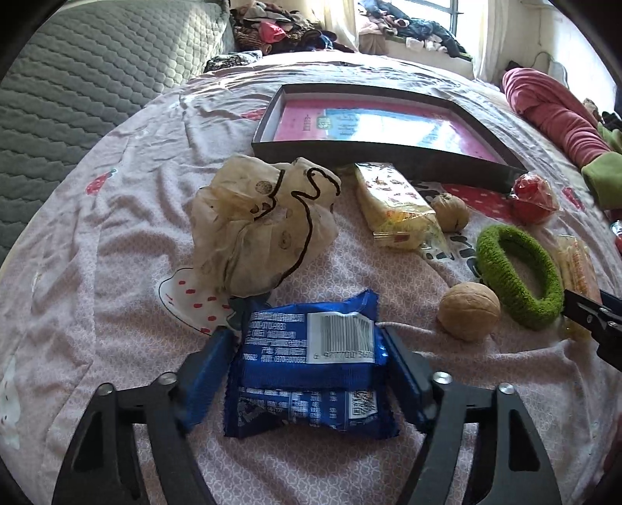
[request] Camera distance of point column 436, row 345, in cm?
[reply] Around 10.5 centimetres.
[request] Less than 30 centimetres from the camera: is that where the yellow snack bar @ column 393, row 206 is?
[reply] yes
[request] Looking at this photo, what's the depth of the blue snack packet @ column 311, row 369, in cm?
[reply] The depth is 8.8 centimetres.
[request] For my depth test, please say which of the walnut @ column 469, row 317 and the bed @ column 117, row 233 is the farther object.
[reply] The bed is deeper.
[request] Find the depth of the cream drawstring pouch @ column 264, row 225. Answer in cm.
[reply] About 12.2 centimetres from the camera.
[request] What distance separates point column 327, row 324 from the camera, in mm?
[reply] Close to 97 millimetres.
